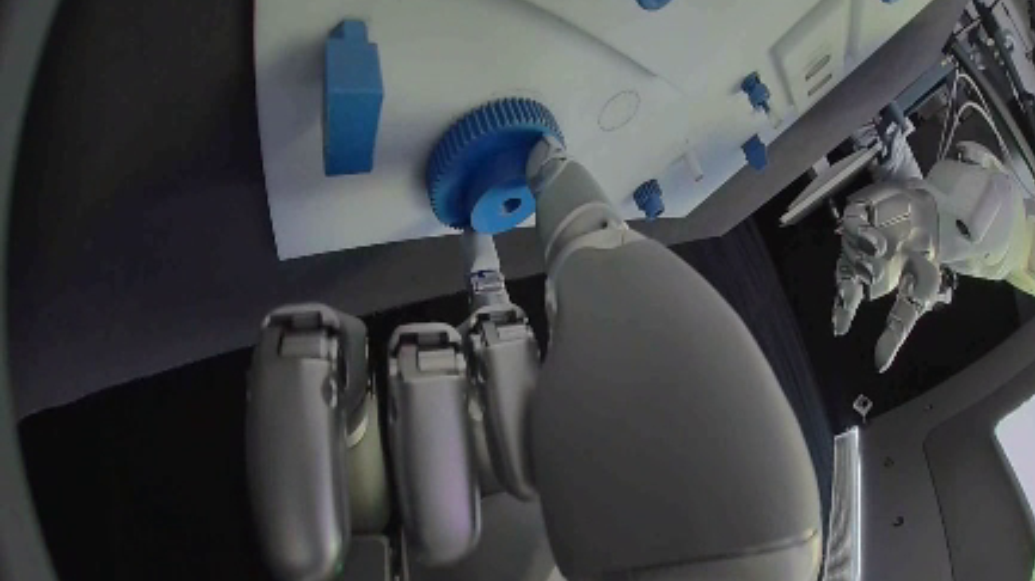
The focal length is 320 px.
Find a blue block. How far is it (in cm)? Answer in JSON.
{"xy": [352, 94], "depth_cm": 5.5}
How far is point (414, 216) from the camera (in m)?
0.146
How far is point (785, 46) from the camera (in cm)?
14.4
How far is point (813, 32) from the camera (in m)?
0.133
